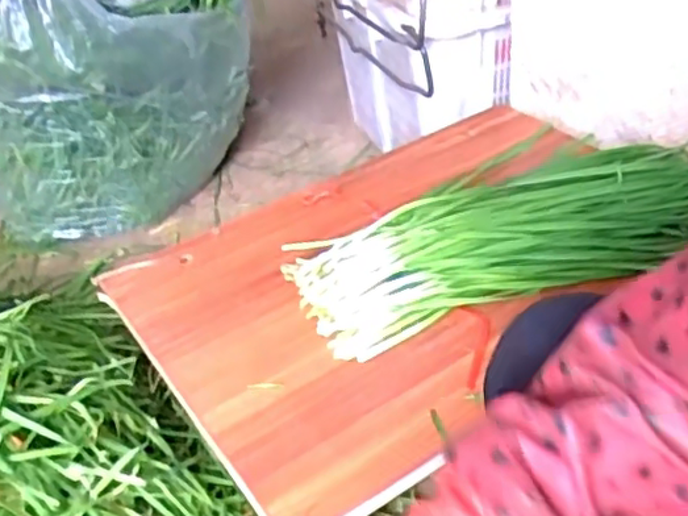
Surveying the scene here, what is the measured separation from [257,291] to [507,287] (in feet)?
0.771

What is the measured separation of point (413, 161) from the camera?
0.890 meters

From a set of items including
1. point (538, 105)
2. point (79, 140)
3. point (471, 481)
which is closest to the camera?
point (471, 481)

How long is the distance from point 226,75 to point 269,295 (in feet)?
2.203

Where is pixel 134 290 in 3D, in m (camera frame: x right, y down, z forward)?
(-0.200, 0.031, 0.750)

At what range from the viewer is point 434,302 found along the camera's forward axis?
66.7cm

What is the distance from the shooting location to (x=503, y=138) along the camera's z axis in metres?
0.953

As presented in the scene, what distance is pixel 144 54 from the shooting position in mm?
1144

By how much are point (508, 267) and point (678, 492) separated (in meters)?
0.360

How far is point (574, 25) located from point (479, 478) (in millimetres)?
676

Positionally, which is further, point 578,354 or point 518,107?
point 518,107

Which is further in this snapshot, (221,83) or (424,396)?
(221,83)

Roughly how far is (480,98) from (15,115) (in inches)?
27.41

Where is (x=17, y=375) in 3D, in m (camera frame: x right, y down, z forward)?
(-0.329, 0.119, 0.797)

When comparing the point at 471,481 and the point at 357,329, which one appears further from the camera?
the point at 357,329

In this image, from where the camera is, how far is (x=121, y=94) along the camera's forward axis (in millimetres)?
1139

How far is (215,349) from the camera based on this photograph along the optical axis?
2.252 feet

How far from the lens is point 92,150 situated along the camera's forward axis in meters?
1.204

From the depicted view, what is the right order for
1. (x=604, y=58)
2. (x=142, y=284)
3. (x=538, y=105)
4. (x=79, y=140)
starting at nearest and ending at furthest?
1. (x=142, y=284)
2. (x=604, y=58)
3. (x=538, y=105)
4. (x=79, y=140)

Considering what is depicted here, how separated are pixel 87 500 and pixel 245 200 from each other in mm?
733

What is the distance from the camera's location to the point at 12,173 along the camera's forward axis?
123.6 centimetres

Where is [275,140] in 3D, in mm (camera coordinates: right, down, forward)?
(-134, -232, 1534)

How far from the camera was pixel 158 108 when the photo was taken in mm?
1209
